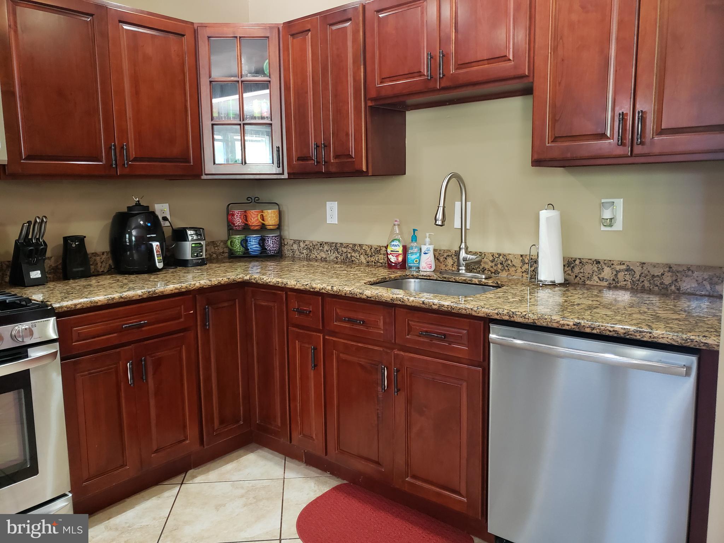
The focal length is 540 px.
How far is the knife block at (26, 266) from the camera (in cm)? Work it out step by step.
Edges: (28, 239), (28, 286)
Physical size ≈ 20.8 cm
Size in pixels = 286 − 239 = 47 px
Distance from the camera = focal length × physical size / size in pixels = 540 × 20.8 / 47 = 239.0 cm
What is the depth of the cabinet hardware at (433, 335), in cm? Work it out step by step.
Edges: (418, 332), (445, 337)
Physical size ≈ 9.6 cm
Size in pixels = √((445 − 418)² + (337 − 332)²) = 27 px
Distance from the camera = focal length × physical size / size in pixels = 540 × 9.6 / 27 = 192.0 cm
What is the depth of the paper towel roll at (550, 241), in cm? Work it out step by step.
Edges: (550, 209), (550, 283)
Physical size ≈ 30.2 cm
Size in pixels = 283 − 209 = 74 px
Distance from the camera = focal length × physical size / size in pixels = 540 × 30.2 / 74 = 220.4 cm
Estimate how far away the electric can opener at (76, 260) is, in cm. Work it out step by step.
Edges: (72, 235), (77, 279)
Physical size ≈ 20.7 cm
Size in pixels = √((77 − 72)² + (279 − 235)²) = 44 px
Distance from the camera = focal length × physical size / size in pixels = 540 × 20.7 / 44 = 254.0 cm
